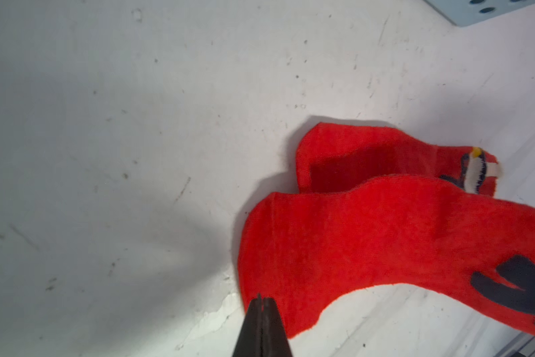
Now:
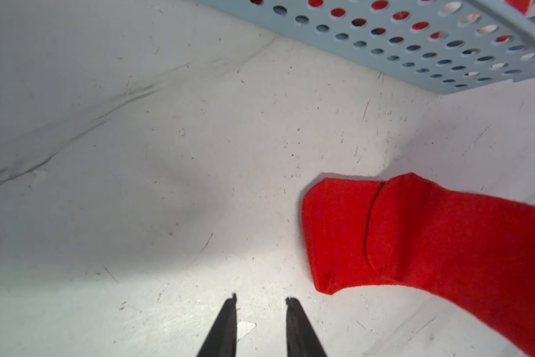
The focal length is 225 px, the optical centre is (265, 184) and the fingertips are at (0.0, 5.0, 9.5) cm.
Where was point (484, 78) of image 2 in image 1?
out of view
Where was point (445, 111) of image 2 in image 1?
[460, 47]
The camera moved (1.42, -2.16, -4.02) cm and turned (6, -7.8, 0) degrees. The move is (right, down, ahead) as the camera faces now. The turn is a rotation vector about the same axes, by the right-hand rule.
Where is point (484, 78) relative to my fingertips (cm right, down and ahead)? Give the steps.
Match in image 1: out of view, so can't triangulate
Depth ~ 16.9 cm
Right of the camera ~ 16.5 cm
Down from the camera ~ -7.5 cm
From the fingertips = (right, down, depth) - fingertips = (16.5, -7.5, 16.9) - (0.0, 5.0, 9.5) = (16.5, -12.5, 7.4) cm
Between the fingers? no
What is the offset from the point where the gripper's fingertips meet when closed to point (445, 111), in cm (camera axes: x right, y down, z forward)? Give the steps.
Match in image 1: (460, 47)
Lens distortion: small
Without the rotation = (460, 47) rotated by (-6, 7.8, 0) degrees = (506, 61)
Parallax in x = 506 - 445 = 61 px
Pixels from centre = 506 - 265 = 241 px
Depth = (focal length * move right - pixels from centre * move ahead) / parallax = (225 * 1.42 - 241 * (-4.02)) / 61 = (319.5 - (-968.82)) / 61 = 1288.32 / 61 = 21.1 cm
Right of the camera ~ 17.0 cm
Down from the camera ~ -6.3 cm
From the fingertips = (right, down, depth) - fingertips = (17.0, -6.3, 21.1) - (0.0, 5.0, 9.5) = (17.0, -11.3, 11.6) cm
Between the fingers? no
